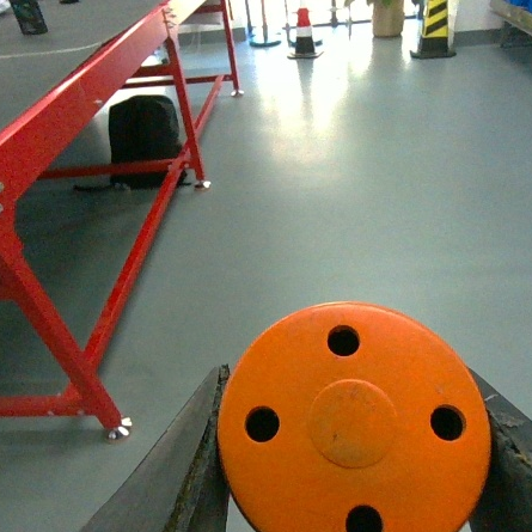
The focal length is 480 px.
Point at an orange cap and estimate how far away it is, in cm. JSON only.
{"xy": [353, 432], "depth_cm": 7.3}
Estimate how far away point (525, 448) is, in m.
0.07
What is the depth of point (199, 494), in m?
0.07
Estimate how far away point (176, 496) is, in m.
0.07
